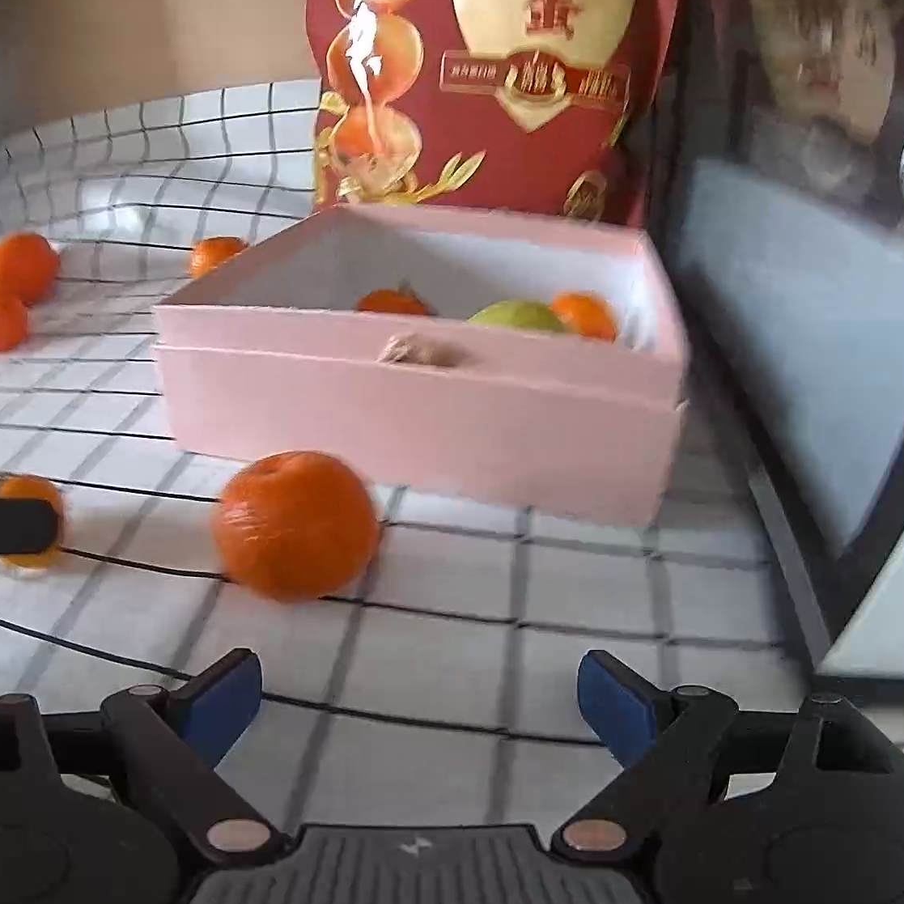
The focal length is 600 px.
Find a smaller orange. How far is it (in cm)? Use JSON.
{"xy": [205, 252], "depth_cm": 39.5}
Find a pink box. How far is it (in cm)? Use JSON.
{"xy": [269, 362], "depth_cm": 20.7}
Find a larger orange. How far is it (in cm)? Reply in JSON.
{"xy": [295, 527], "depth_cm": 15.6}
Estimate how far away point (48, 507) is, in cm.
17.2
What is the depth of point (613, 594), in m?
0.19
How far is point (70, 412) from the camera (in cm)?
27.8
